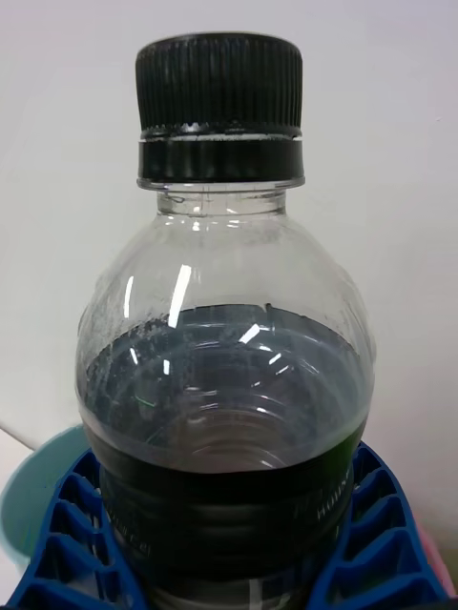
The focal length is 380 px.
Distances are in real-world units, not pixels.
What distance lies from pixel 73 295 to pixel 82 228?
0.091 m

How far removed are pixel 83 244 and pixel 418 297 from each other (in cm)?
31.0

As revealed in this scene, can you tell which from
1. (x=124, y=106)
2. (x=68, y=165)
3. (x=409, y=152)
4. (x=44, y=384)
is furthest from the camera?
(x=44, y=384)

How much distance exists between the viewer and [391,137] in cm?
23.2

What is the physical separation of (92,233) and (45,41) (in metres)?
0.162

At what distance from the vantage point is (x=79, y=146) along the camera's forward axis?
33.4 cm

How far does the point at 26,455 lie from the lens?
26.47 inches

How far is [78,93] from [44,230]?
156mm

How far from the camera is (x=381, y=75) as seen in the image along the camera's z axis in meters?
0.223

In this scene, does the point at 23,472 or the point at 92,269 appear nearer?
the point at 23,472

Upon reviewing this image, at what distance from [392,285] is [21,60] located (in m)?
0.370

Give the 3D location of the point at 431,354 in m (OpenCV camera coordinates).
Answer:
(0.150, 0.034, 0.271)

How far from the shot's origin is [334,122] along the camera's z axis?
0.796 feet

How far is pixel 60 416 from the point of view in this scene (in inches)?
22.60

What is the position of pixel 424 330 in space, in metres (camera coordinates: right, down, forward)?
(0.143, 0.016, 0.267)

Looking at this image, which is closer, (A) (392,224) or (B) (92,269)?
(A) (392,224)

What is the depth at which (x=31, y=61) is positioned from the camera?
0.326 m

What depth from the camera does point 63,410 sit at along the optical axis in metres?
0.561

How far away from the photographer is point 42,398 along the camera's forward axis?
22.91 inches

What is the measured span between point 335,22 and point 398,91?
5.6 cm

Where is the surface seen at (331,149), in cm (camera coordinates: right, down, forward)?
(7.1, -10.7, 25.0)

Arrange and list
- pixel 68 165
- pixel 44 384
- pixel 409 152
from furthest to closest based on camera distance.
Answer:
pixel 44 384 → pixel 68 165 → pixel 409 152

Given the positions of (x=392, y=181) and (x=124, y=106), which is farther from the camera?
(x=124, y=106)
